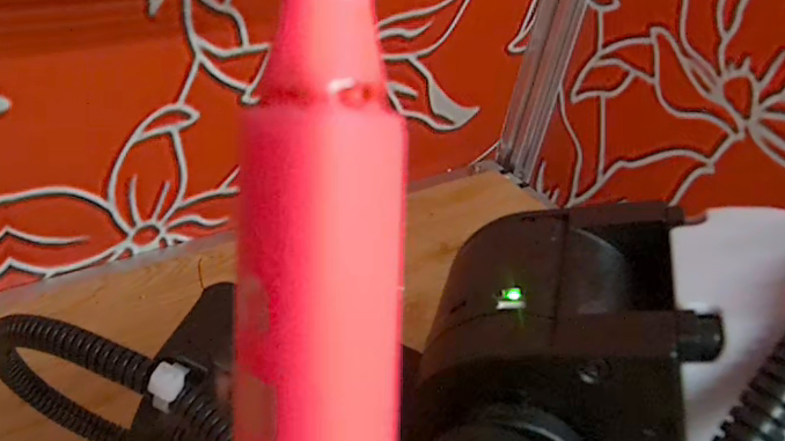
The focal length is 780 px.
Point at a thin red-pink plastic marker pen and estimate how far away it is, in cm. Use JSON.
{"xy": [321, 129], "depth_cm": 6.3}
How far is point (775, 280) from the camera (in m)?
0.171
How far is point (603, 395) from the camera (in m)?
0.165
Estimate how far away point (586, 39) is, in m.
0.825
